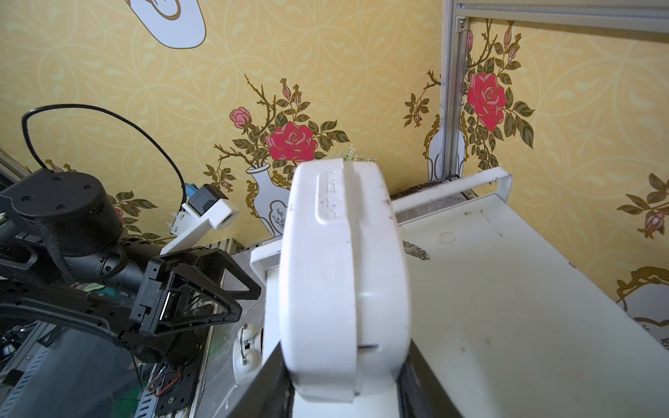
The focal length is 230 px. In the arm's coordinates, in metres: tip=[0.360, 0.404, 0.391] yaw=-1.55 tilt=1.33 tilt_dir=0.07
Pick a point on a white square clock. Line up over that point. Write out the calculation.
White square clock: at (344, 282)
Where the gripper would land: (343, 344)
Error right in the picture ≈ 0.008 m
Error up in the picture ≈ -0.001 m
Picture right, in the arm's axes = (cos(yaw), sin(yaw)) = (cos(-1.55), sin(-1.55)) = (0.021, -1.000)
Picture up, in the arm's axes = (-sin(yaw), cos(yaw)) = (1.000, 0.021)
Move = error right · picture right + error up · picture up = 0.008 · (0.021, -1.000) + (-0.001) · (1.000, 0.021) = (-0.001, -0.008) m
Goal = tip + move = (0.360, 0.404) + (-0.001, -0.008) = (0.359, 0.396) m
Length of the move = √((-0.001)² + (-0.008)²) = 0.008 m
Lined up to begin with (within 0.02 m)? 0.008 < 0.02, so yes
